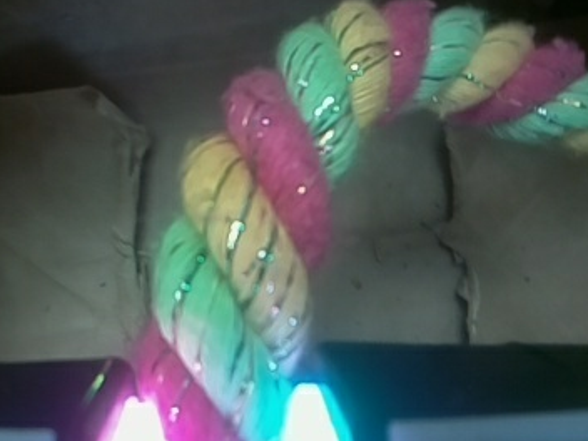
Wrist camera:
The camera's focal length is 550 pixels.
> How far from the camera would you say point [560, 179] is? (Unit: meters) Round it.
Looks like 0.20 m.
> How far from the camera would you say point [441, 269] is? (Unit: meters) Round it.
Looks like 0.19 m.
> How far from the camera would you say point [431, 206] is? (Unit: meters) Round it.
Looks like 0.19 m.
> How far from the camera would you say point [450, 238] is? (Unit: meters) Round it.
Looks like 0.19 m.
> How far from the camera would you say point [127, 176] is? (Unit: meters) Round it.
Looks like 0.17 m.
